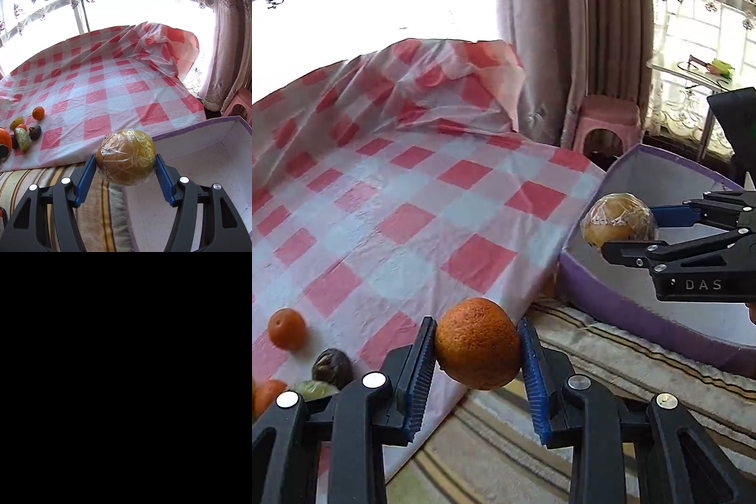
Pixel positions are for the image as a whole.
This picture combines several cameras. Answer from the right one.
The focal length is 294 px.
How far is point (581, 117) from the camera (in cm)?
110.7
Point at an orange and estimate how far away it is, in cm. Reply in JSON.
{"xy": [478, 343], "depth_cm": 10.2}
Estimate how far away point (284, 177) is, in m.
0.470
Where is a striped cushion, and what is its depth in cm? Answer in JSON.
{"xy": [620, 367], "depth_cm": 18.9}
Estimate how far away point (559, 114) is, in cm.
112.5
